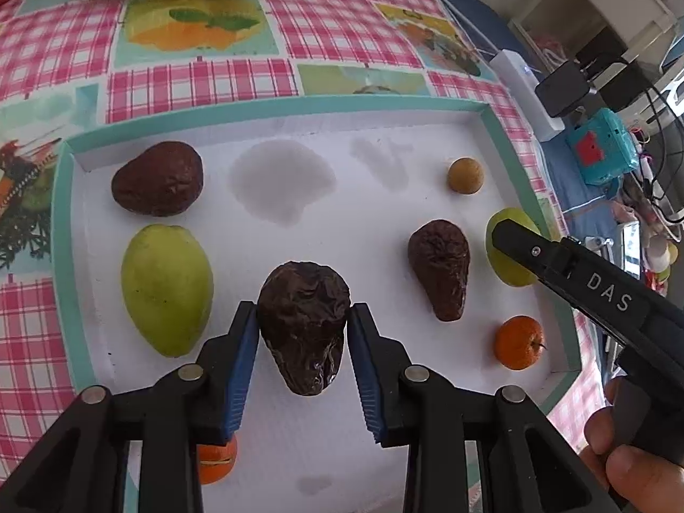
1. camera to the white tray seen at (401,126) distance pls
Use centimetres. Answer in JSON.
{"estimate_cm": 21.4}
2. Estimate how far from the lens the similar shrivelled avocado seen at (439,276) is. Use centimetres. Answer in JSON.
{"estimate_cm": 15.6}
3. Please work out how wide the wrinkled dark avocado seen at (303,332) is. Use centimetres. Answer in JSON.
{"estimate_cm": 3.0}
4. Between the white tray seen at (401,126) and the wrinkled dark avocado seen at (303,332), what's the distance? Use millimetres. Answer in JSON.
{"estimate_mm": 168}
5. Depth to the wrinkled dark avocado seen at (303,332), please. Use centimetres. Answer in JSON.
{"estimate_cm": 9.9}
